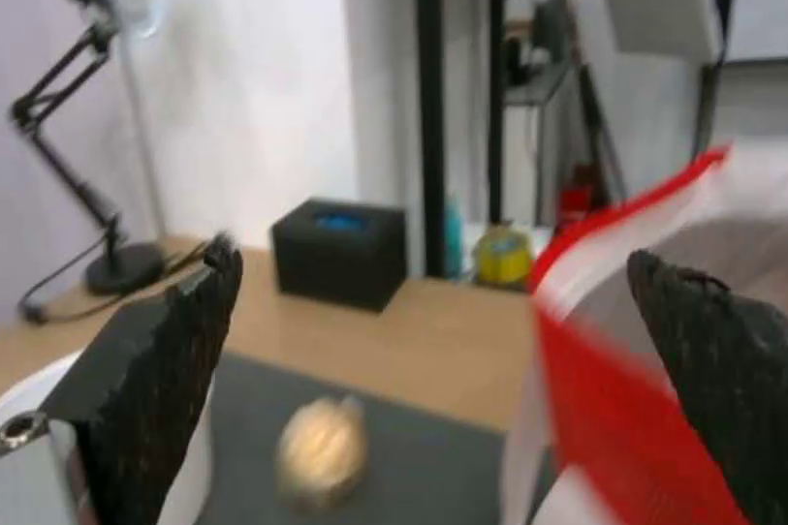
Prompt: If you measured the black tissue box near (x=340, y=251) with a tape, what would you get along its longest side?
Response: ~22.2cm.

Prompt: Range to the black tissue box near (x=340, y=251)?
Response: ~73.8cm.

